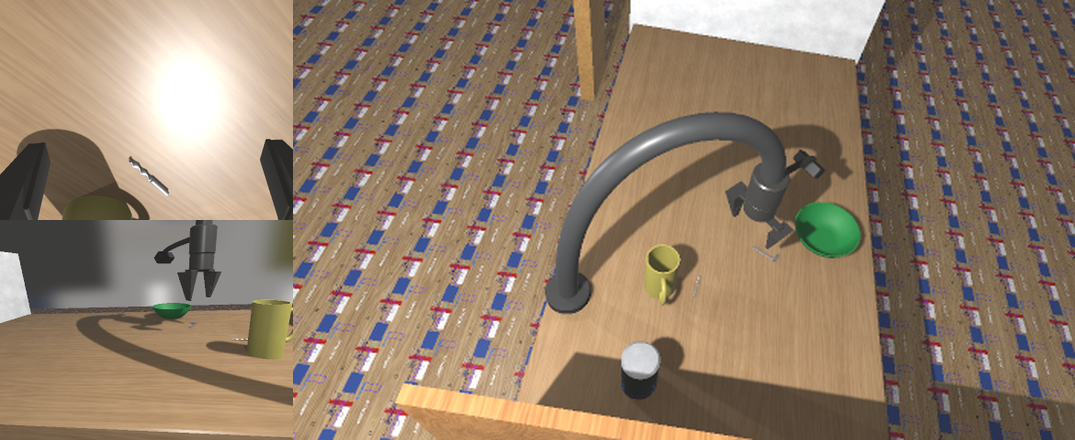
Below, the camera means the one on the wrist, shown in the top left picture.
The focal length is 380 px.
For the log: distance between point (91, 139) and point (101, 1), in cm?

~11.6 centimetres

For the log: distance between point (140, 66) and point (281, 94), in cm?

~10.0 centimetres

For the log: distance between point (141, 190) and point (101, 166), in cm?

~4.6 centimetres

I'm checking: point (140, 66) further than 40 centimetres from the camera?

no

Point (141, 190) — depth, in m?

~0.334 metres

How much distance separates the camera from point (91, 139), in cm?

~29.1 centimetres

